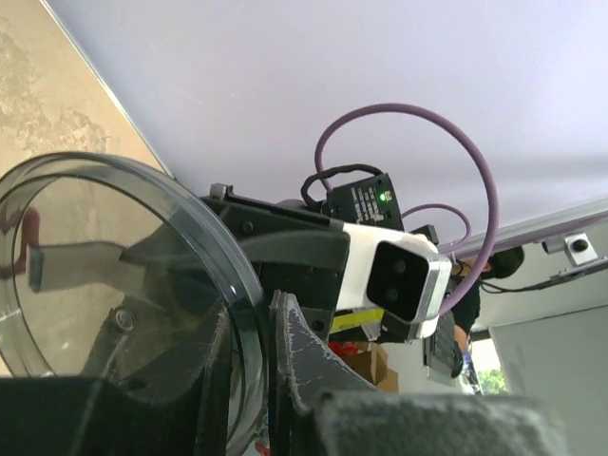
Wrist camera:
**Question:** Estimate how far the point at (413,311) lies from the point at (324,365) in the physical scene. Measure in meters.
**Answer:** 0.178

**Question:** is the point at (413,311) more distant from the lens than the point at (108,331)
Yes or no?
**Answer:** yes

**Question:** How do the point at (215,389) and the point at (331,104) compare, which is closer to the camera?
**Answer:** point at (215,389)

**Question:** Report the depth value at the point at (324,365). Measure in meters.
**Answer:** 0.083

